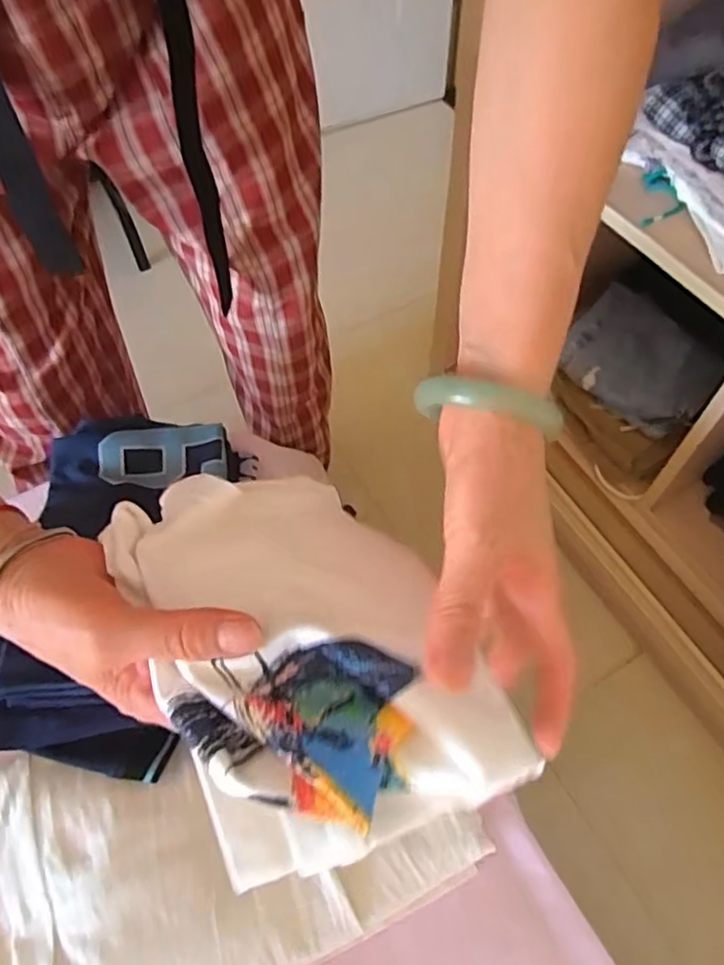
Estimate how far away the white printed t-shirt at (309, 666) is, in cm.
28.2
